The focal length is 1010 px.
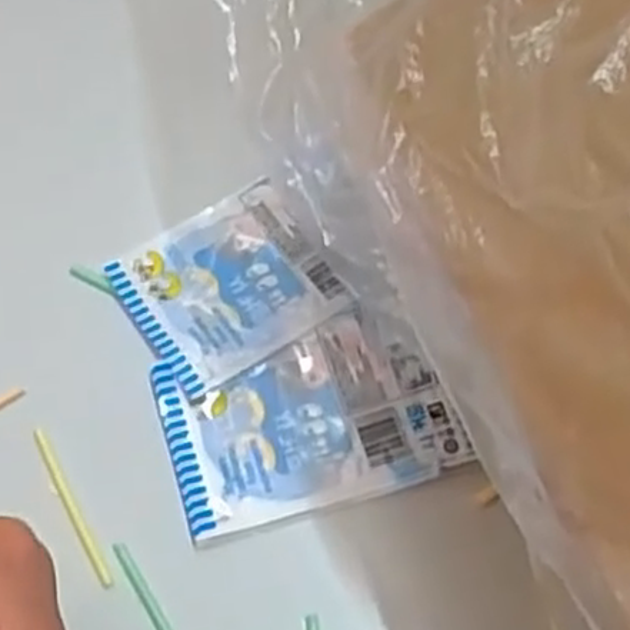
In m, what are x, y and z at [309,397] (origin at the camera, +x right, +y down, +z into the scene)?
(-0.002, 0.030, 0.366)

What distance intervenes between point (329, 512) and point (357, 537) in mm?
13

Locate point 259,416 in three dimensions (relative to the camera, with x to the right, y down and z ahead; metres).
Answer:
(-0.020, 0.036, 0.362)

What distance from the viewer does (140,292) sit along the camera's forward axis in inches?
14.79

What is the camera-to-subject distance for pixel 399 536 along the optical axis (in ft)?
1.136

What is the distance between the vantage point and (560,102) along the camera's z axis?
22.4cm

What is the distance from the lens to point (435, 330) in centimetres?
25.0

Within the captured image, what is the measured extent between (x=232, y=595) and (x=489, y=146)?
18.2 cm

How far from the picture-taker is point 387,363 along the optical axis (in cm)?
36.8

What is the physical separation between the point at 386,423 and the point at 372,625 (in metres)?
0.068

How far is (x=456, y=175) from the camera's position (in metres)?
0.236

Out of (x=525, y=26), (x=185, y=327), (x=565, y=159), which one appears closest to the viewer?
(x=565, y=159)

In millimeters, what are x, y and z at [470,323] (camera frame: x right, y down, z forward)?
(36, 2, 242)

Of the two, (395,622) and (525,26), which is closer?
(525,26)

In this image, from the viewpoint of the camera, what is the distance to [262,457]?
0.357 meters

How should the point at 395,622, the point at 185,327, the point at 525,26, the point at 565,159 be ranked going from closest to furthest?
the point at 565,159
the point at 525,26
the point at 395,622
the point at 185,327

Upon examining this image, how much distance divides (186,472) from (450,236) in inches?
6.14

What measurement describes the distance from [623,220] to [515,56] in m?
0.057

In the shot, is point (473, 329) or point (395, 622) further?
point (395, 622)

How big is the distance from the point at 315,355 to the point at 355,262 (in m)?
0.119

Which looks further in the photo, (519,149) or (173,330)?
(173,330)

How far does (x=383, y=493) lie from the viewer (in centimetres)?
35.0

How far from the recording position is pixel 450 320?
246mm
